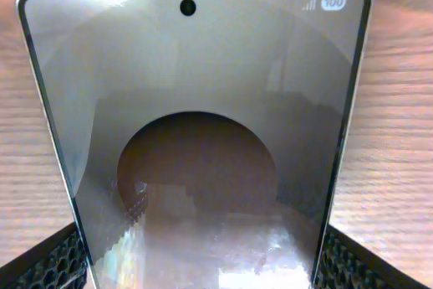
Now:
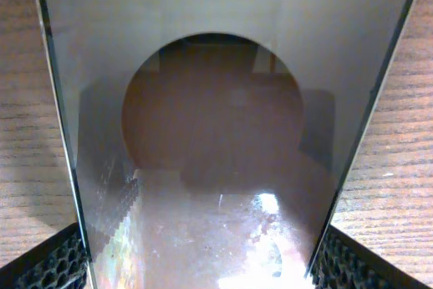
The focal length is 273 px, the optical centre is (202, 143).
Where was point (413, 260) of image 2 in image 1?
out of view
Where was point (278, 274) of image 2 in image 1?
out of view
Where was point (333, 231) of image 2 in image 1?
on the gripper
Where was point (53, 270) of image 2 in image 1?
on the gripper
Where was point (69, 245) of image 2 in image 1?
on the gripper
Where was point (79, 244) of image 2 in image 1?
on the gripper
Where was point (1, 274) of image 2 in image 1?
on the gripper
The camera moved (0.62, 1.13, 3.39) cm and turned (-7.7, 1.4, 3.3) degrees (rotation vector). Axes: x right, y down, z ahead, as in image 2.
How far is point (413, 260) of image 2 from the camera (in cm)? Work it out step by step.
Match in image 1: out of view, so can't triangulate
Depth by eye ~ 11.0 cm
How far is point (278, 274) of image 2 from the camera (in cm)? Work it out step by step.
Match in image 1: out of view, so can't triangulate
Depth by eye ~ 10.7 cm
